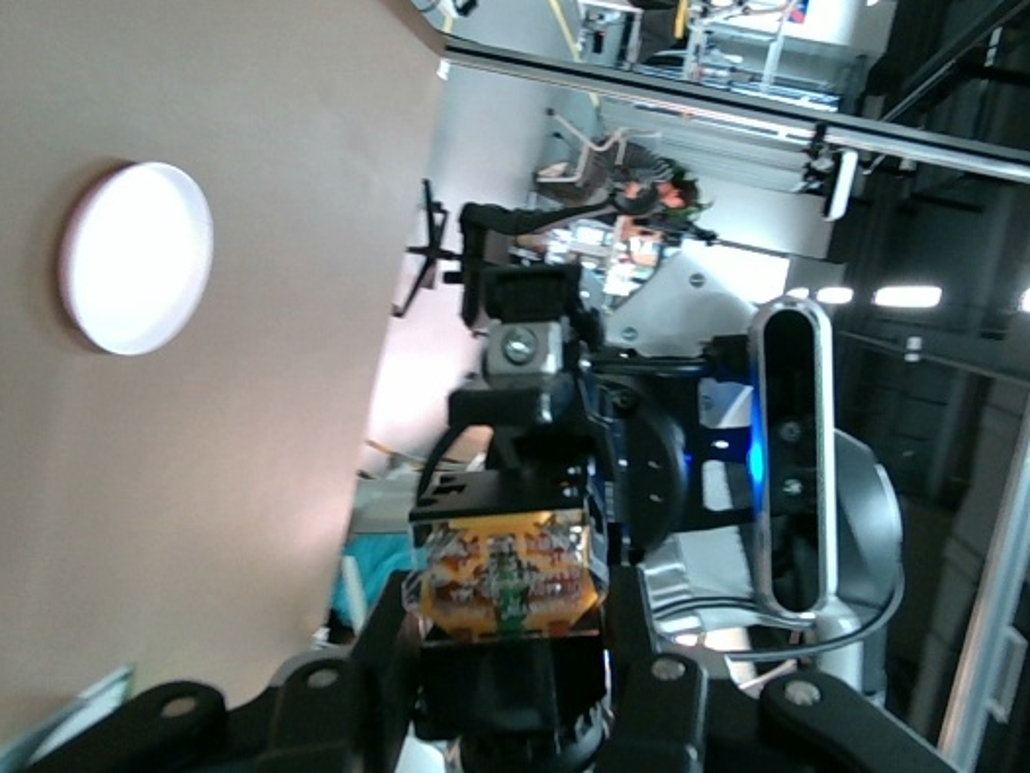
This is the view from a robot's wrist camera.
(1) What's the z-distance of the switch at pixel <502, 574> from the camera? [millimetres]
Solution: 137mm.
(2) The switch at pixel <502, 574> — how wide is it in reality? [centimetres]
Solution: 2.1cm.
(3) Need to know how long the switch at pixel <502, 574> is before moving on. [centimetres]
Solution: 3.1cm.
